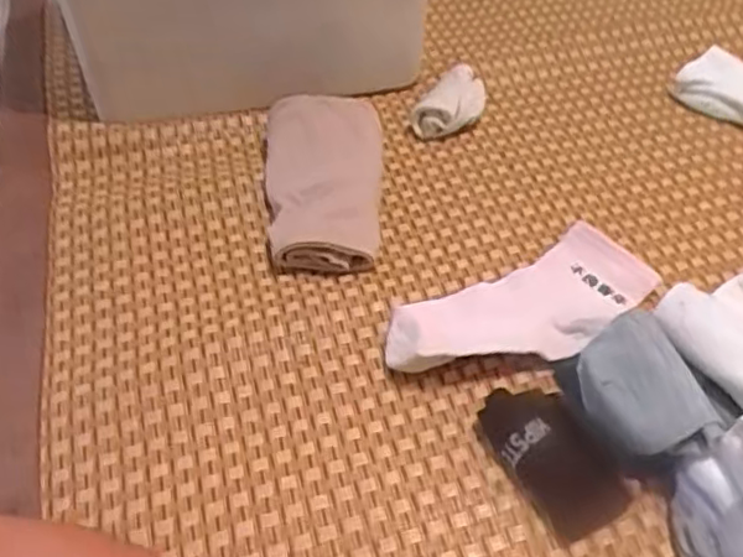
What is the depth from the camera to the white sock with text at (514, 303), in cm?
52.5
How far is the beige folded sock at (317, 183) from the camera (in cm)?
60.9
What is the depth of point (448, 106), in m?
0.676
